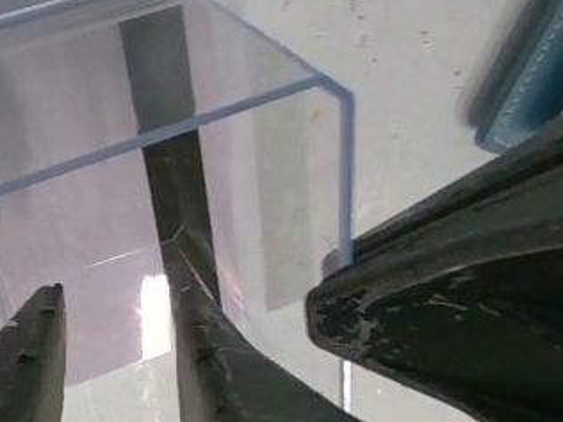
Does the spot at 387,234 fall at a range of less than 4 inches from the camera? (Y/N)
N.

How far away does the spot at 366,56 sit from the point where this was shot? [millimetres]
193 millimetres.

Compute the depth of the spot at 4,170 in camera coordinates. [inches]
6.2 inches.

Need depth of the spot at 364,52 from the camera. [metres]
0.192 metres.

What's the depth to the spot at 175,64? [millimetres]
165 millimetres.

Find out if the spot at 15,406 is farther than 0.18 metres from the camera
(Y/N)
N.

